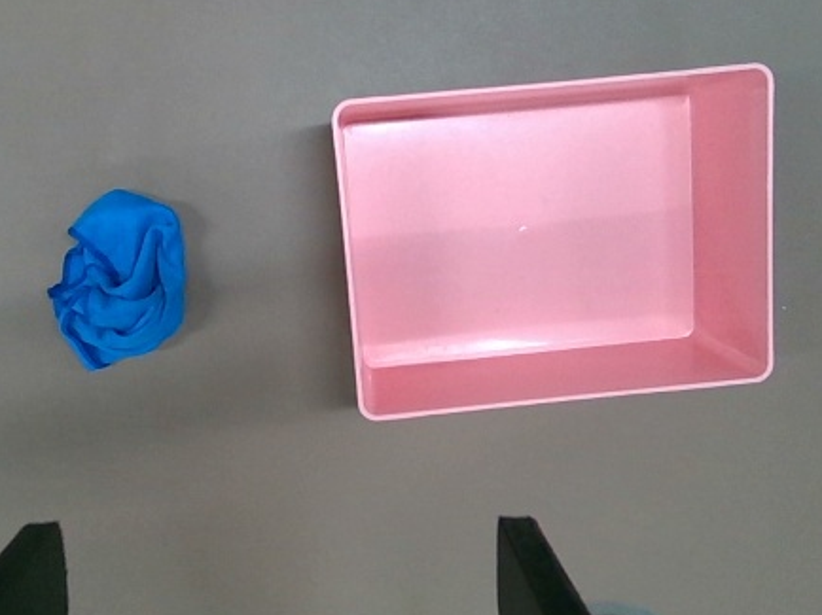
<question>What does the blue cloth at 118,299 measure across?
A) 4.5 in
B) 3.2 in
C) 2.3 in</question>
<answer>A) 4.5 in</answer>
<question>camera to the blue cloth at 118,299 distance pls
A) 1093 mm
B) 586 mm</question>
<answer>B) 586 mm</answer>
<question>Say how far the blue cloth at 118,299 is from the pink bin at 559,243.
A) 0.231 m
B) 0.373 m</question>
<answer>B) 0.373 m</answer>
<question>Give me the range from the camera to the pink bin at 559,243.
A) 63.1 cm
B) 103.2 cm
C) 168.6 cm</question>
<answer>A) 63.1 cm</answer>
